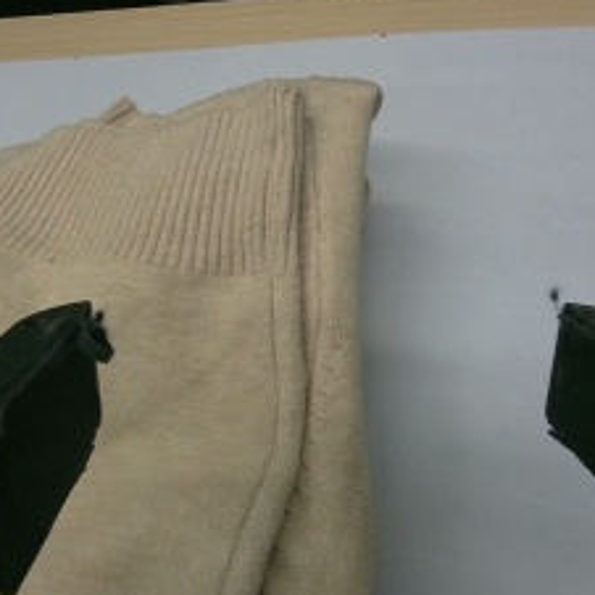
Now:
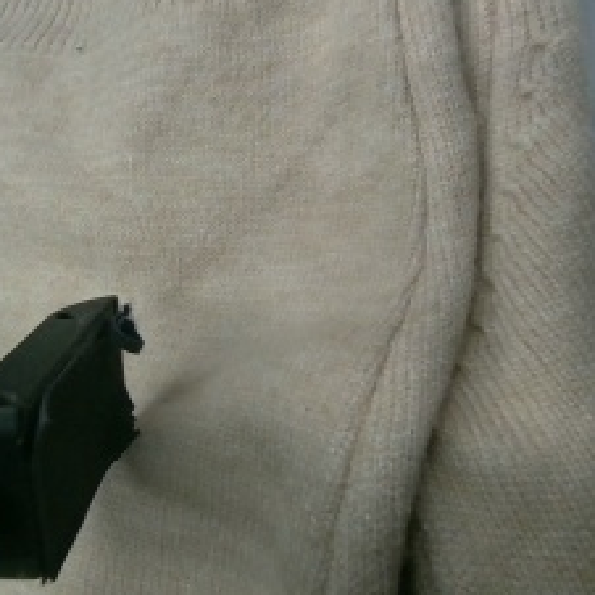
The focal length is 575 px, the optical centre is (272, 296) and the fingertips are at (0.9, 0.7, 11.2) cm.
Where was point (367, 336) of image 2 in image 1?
[242, 487]
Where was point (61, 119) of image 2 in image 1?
[28, 305]
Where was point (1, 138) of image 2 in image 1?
out of view
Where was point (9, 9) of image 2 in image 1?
out of view
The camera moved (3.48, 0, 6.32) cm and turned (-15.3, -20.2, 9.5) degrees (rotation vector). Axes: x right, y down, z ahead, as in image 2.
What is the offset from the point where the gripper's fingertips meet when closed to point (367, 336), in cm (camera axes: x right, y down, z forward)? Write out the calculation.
In image 1: (242, 487)
Lens distortion: small
Corrected for the turn = (242, 487) rotated by (15.3, 20.2, -9.5) degrees = (467, 317)
Shift in x = 467 - 367 = 100 px
Pixels from centre = 467 - 272 = 195 px
Depth = (focal length * move right - pixels from centre * move ahead) / shift = (575 * 3.48 - 195 * 6.32) / 100 = (2001 - 1232.4) / 100 = 768.6 / 100 = 7.7 cm
Right of the camera = (x - centre x) * depth / focal length = (367 - 272) * 7.7 / 575 = 1.3 cm
Down from the camera = (y - centre y) * depth / focal length = (336 - 296) * 7.7 / 575 = 0.5 cm
Offset = (right, down, depth) - fingertips = (1.3, 0.5, 7.7) - (0.9, 0.7, 11.2) = (0.4, -0.2, -3.5) cm
Would closing now pinch that exact spot? maybe
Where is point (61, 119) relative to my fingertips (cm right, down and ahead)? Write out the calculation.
In image 1: (28, 305)
Lens distortion: small
Corrected for the turn = (28, 305) rotated by (15.3, 20.2, -9.5) degrees = (233, 175)
Shift in x = 233 - 61 = 172 px
Pixels from centre = 233 - 272 = -39 px
Depth = (focal length * move right - pixels from centre * move ahead) / shift = (575 * 3.48 - (-39) * 6.32) / 172 = (2001 - (-246.48)) / 172 = 2247.48 / 172 = 13.1 cm
Right of the camera = (x - centre x) * depth / focal length = (61 - 272) * 13.1 / 575 = -4.8 cm
Down from the camera = (y - centre y) * depth / focal length = (119 - 296) * 13.1 / 575 = -4.0 cm
Offset = (right, down, depth) - fingertips = (-4.8, -4.0, 13.1) - (0.9, 0.7, 11.2) = (-5.7, -4.7, 1.9) cm
Would closing now pinch that exact spot? no
